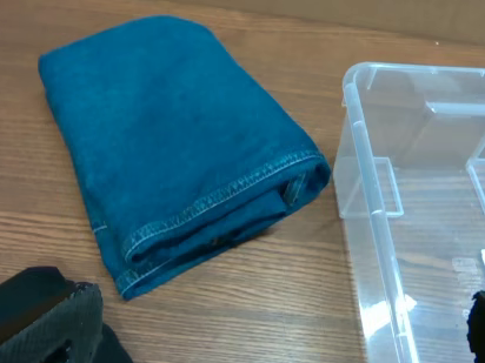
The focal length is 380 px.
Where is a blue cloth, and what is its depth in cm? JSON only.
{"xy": [200, 165], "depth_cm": 35.2}
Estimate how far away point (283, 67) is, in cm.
52.8
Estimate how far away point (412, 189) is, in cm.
43.6
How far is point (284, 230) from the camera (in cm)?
39.2
